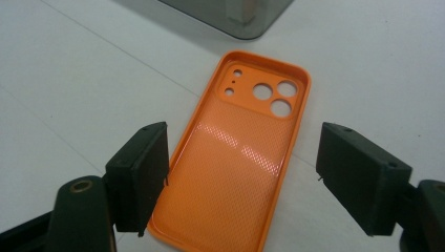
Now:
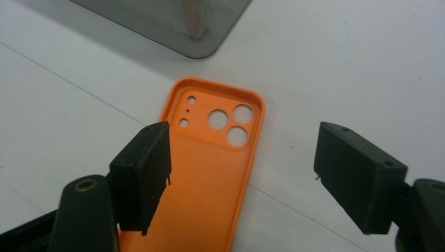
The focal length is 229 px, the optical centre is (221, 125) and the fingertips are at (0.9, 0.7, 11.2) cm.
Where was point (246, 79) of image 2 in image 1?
[290, 60]
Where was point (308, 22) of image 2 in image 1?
[349, 19]
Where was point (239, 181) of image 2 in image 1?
[283, 148]
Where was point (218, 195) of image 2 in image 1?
[261, 160]
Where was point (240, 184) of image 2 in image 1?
[284, 151]
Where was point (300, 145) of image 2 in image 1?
[344, 121]
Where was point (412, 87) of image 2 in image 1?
out of view
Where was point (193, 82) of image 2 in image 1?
[241, 56]
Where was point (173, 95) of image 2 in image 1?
[221, 67]
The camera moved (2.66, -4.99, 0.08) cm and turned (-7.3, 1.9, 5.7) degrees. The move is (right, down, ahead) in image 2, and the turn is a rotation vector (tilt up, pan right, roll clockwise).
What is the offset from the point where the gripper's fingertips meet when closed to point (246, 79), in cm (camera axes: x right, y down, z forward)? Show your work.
Same point in image 1: (290, 60)
Lens distortion: small
Corrected for the turn = (290, 60) rotated by (7.3, -1.9, -5.7) degrees = (276, 21)
Shift in y = 21 - 79 = -58 px
Pixels from centre = 21 - 125 = -104 px
Depth = (focal length * move down - pixels from centre * move ahead) / shift = (229 * (-4.99) - (-104) * 0.08) / (-58) = (-1142.71 - (-8.32)) / (-58) = -1134.39 / (-58) = 19.6 cm
Right of the camera = (x - centre x) * depth / focal length = (246 - 221) * 19.6 / 229 = 2.1 cm
Down from the camera = (y - centre y) * depth / focal length = (79 - 125) * 19.6 / 229 = -3.9 cm
Offset = (right, down, depth) - fingertips = (2.1, -3.9, 19.6) - (0.9, 0.7, 11.2) = (1.2, -4.6, 8.4) cm
If I closed now, would that point be between the fingertips? no
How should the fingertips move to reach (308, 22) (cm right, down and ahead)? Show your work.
Same point in image 1: (349, 19)
Lens distortion: small
Corrected for the turn = (349, 19) rotated by (7.3, -1.9, -5.7) degrees = (335, -29)
Shift in y = -29 - 22 = -51 px
Pixels from centre = -29 - 125 = -154 px
Depth = (focal length * move down - pixels from centre * move ahead) / shift = (229 * (-4.99) - (-154) * 0.08) / (-51) = (-1142.71 - (-12.32)) / (-51) = -1130.39 / (-51) = 22.2 cm
Right of the camera = (x - centre x) * depth / focal length = (308 - 221) * 22.2 / 229 = 8.4 cm
Down from the camera = (y - centre y) * depth / focal length = (22 - 125) * 22.2 / 229 = -10.0 cm
Offset = (right, down, depth) - fingertips = (8.4, -10.0, 22.2) - (0.9, 0.7, 11.2) = (7.5, -10.7, 11.0) cm
If I closed now, would that point be between the fingertips? no
